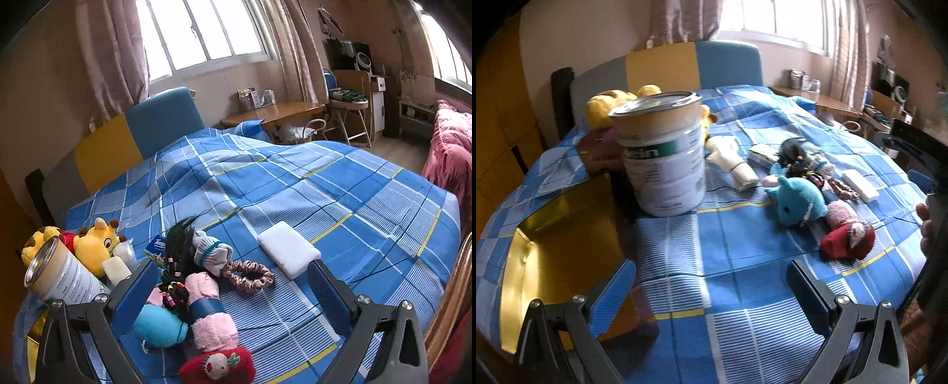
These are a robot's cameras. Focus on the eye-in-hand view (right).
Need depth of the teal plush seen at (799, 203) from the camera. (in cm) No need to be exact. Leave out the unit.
22
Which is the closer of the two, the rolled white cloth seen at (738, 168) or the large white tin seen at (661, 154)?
large white tin
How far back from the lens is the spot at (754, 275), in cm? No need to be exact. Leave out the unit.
20
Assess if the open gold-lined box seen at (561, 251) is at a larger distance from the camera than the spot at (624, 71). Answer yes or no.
No
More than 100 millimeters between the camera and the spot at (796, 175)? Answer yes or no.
Yes
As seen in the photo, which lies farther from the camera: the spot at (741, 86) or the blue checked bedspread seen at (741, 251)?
spot at (741, 86)
